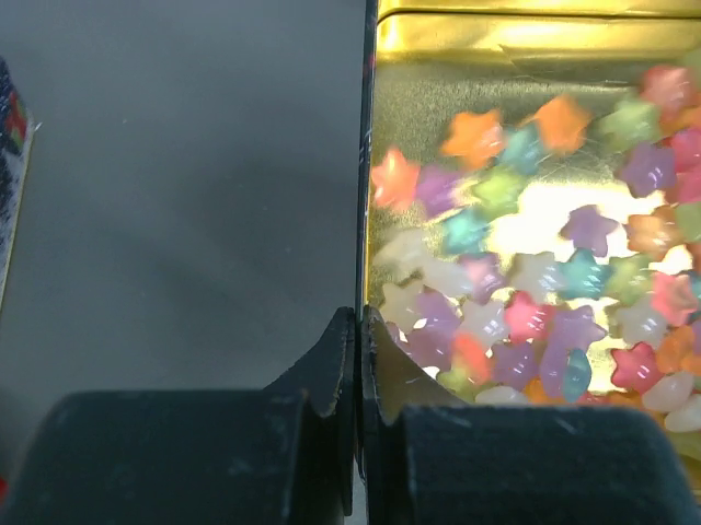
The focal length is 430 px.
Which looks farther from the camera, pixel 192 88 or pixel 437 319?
pixel 192 88

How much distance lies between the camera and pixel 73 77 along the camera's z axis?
0.227m

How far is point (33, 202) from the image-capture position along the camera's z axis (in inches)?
8.21

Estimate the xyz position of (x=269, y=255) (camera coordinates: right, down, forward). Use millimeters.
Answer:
(-50, -5, 251)

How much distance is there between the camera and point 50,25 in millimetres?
227

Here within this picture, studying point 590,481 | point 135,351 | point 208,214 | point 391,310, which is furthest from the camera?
point 208,214

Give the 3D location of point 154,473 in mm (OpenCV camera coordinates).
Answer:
(-15, 15, 31)

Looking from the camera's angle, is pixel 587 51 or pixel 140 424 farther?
pixel 587 51

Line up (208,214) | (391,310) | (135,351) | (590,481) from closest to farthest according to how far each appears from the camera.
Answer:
(590,481), (391,310), (135,351), (208,214)

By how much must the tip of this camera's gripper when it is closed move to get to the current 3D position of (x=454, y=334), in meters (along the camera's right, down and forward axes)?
(0.039, 0.010, 0.024)

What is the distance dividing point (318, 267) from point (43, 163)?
152 mm

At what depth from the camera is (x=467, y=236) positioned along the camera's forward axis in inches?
7.02

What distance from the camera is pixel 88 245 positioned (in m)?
0.214

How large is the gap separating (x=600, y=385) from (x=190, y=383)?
19.3 cm

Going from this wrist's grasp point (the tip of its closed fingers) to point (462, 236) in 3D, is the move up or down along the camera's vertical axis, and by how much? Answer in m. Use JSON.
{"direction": "up", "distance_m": 0.030}

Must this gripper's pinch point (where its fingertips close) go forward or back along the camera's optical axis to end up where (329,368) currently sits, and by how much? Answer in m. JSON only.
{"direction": "back", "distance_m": 0.058}

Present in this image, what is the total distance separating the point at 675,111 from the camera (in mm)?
185

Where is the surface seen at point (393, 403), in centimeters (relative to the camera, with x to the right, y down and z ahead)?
(0.6, 2.3, 7.1)

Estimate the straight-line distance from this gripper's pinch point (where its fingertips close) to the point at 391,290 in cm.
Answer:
2.9

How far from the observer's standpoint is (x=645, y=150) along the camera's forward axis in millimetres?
183

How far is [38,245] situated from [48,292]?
2.4 centimetres

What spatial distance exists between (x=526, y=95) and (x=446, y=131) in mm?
40

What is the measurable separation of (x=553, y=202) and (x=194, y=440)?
181mm

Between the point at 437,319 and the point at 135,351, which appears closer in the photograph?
the point at 437,319

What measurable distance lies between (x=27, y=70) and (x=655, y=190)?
0.308m

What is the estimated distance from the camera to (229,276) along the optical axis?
0.239 meters

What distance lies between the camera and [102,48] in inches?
9.27
